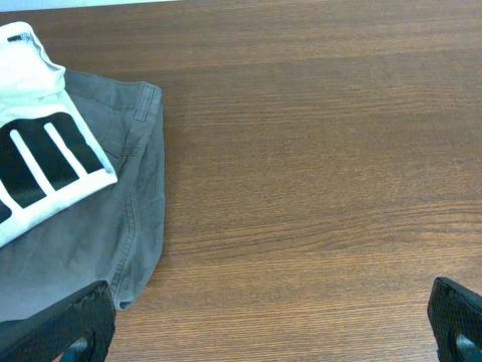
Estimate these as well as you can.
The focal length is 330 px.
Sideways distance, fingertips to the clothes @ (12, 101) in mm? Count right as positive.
-249

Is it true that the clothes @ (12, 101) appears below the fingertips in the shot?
no

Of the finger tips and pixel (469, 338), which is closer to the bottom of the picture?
pixel (469, 338)

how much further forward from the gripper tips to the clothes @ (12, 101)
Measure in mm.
238

